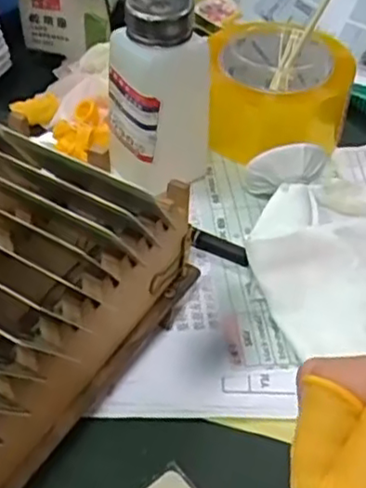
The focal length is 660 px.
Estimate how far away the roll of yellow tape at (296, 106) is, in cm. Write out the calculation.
Edges: (209, 90), (351, 90)
Physical span ≈ 10.2 cm
Apparent span = 351 − 209 = 142 px
Depth = focal length × physical span / apparent span = 660 × 10.2 / 142 = 47.4 cm
